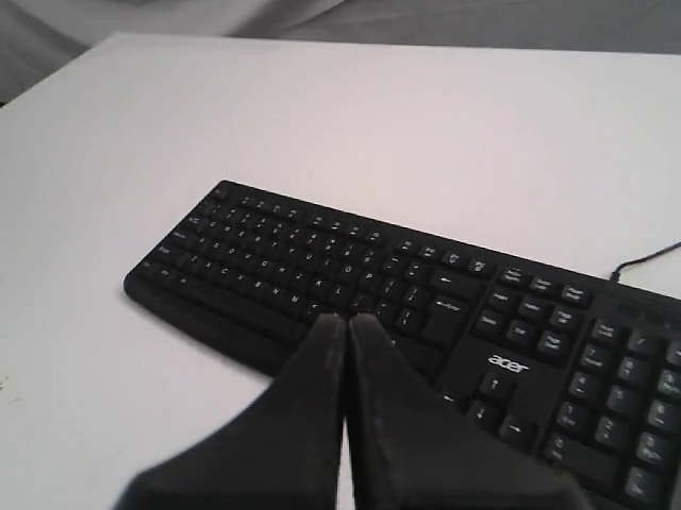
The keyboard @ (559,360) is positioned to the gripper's right.
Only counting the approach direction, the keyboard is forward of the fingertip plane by 15.1 cm.
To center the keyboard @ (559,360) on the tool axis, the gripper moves 12.4 cm to the right and 9.7 cm down.
